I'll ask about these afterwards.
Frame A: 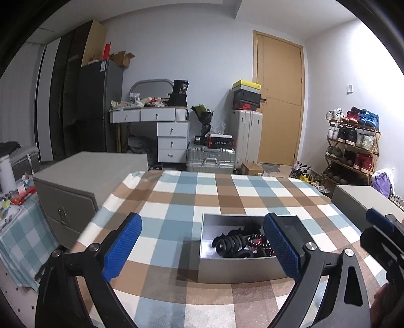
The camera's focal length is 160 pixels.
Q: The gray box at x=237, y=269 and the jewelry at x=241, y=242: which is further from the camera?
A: Of the gray box at x=237, y=269 and the jewelry at x=241, y=242, the one sitting further away is the jewelry.
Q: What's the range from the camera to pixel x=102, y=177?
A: The scene depth at pixel x=102, y=177 is 39.2 cm.
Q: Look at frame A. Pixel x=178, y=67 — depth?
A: The distance between the camera and pixel x=178, y=67 comes out to 174.0 cm.
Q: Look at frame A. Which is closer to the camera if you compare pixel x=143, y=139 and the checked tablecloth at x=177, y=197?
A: Of pixel x=143, y=139 and the checked tablecloth at x=177, y=197, the camera is closer to the checked tablecloth at x=177, y=197.
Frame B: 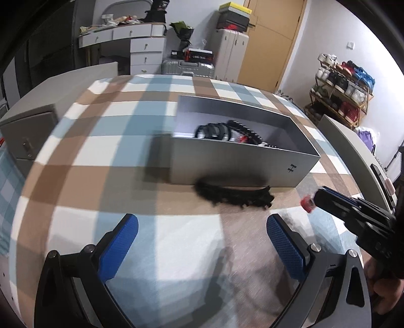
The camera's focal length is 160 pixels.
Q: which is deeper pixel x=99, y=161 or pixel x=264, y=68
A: Between pixel x=264, y=68 and pixel x=99, y=161, the one that lies farther from the camera is pixel x=264, y=68.
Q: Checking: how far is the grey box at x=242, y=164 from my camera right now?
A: The scene depth at the grey box at x=242, y=164 is 15.3 cm.
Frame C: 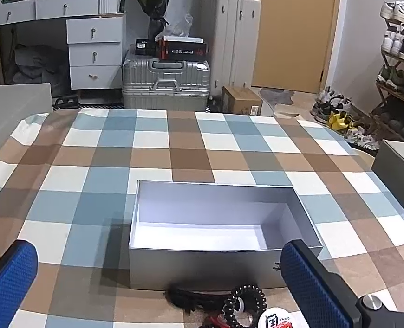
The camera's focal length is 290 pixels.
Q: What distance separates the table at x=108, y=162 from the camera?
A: The depth of the table at x=108, y=162 is 43.0 cm.
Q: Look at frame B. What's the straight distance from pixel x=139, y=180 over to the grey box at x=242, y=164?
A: Pixel x=139, y=180 and the grey box at x=242, y=164 sit about 11.4 cm from each other.
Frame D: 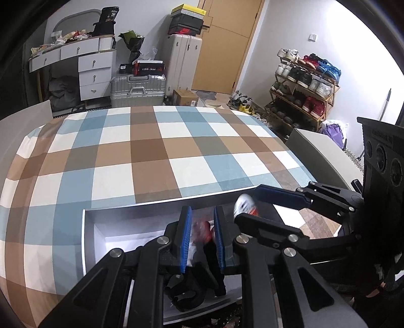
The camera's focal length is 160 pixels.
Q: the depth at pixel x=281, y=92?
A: From the viewpoint of this photo, pixel x=281, y=92 is 125.3 cm away.
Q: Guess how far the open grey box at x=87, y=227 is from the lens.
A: The distance from the camera to the open grey box at x=87, y=227 is 9.6 cm.
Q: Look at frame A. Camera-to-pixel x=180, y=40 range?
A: In camera coordinates, pixel x=180, y=40 has a depth of 157.9 cm.
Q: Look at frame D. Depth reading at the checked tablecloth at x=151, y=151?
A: The scene depth at the checked tablecloth at x=151, y=151 is 26.1 cm.
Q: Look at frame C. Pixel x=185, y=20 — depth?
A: The camera sees pixel x=185, y=20 at a depth of 161.5 cm.
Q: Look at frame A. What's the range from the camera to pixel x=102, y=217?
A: The photo places pixel x=102, y=217 at a depth of 28.9 cm.
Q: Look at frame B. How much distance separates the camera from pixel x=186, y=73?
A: Measured from the camera, pixel x=186, y=73 is 116.8 cm away.
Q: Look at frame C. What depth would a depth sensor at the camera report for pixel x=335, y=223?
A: Measured from the camera, pixel x=335, y=223 is 37.4 cm away.
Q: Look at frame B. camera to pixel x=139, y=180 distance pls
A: The depth of pixel x=139, y=180 is 16.4 cm.
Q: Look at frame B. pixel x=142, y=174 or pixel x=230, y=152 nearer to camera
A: Of pixel x=142, y=174 and pixel x=230, y=152, the lower depth value goes to pixel x=230, y=152.
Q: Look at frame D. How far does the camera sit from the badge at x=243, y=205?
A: Relative to the camera, the badge at x=243, y=205 sits at a depth of 14.0 cm.
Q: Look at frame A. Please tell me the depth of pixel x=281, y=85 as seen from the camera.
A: The depth of pixel x=281, y=85 is 182.5 cm.
